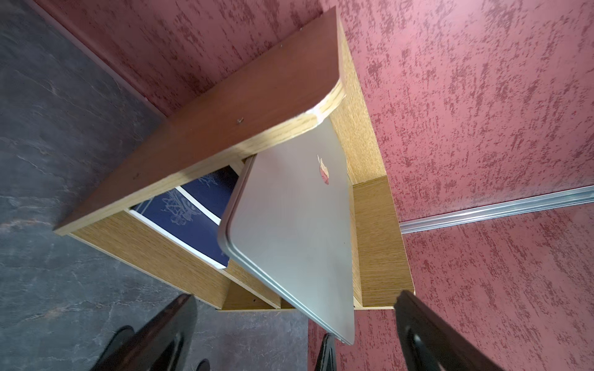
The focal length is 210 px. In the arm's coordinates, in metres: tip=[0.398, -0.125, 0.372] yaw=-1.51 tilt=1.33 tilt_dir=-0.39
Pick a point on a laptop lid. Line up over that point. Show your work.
Laptop lid: pixel (289, 241)
Spot straight below the gripper: (22, 321)
Offset right in the image ≈ 0.033 m
Offset up in the image ≈ 0.041 m
Image right, in the arm's axes = (cos(yaw), sin(yaw)) = (cos(-1.51), sin(-1.51)) = (0.061, -0.998)
Image up, in the arm's axes = (-sin(yaw), cos(yaw)) = (0.998, 0.061)
Move = offset right * image right + offset up * image up = 0.033 * (0.061, -0.998) + 0.041 * (0.998, 0.061) = (0.043, -0.030) m
New position = tip + move = (0.398, -0.125) + (0.043, -0.030) = (0.441, -0.155) m
Distance to move = sqrt(0.043^2 + (-0.030)^2) = 0.052 m
Lined up before moving (within 0.02 m)? 0.052 >= 0.02, so no
